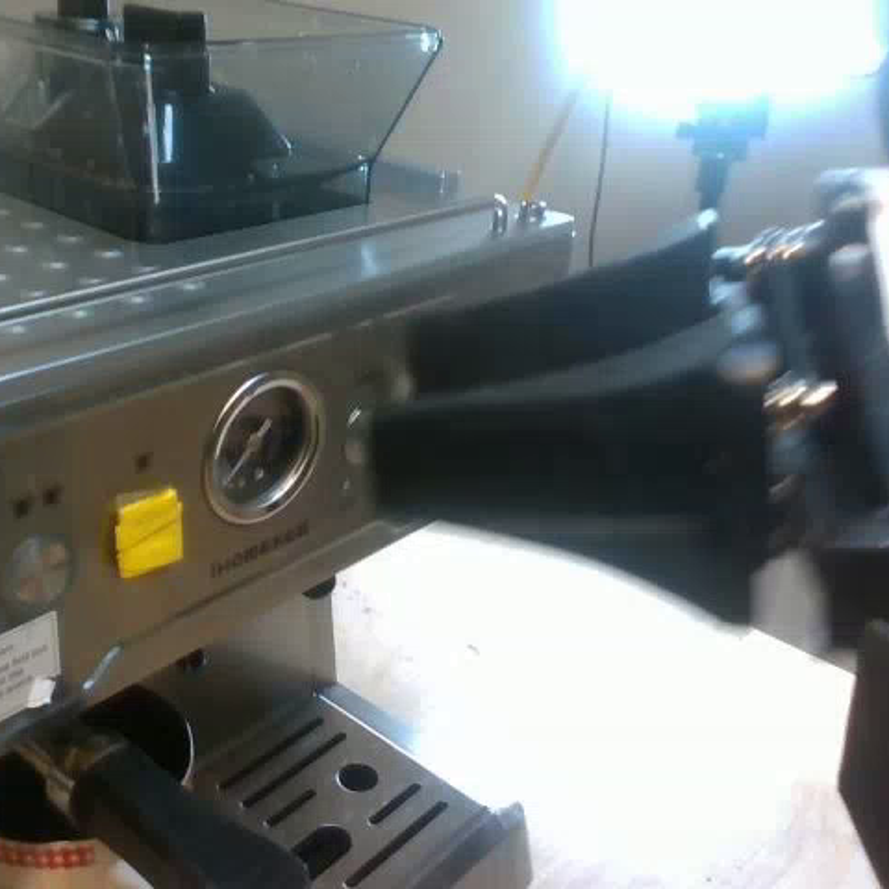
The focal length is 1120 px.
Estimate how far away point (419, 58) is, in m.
0.369
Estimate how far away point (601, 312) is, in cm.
22.2
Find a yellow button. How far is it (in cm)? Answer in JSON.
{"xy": [149, 532], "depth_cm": 28.1}
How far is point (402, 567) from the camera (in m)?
0.785
